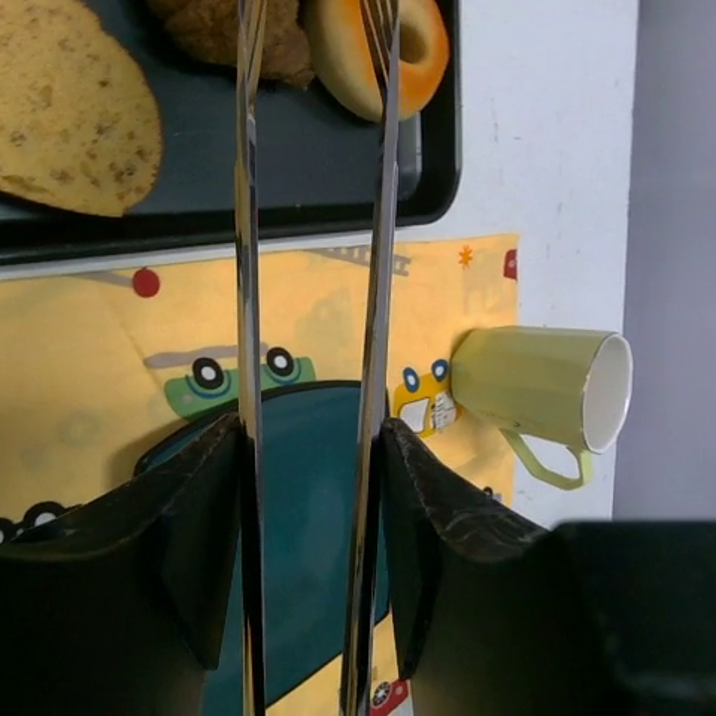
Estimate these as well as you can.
Query: Trading the positions of the donut at (419, 26) and the bread at (11, 93), which of them, the bread at (11, 93) or the donut at (419, 26), moves to the right?
Result: the bread
Query: Which direction, left or right, should a viewer glance to move from the bread at (11, 93) over to the donut at (419, 26) in this picture?
Result: right
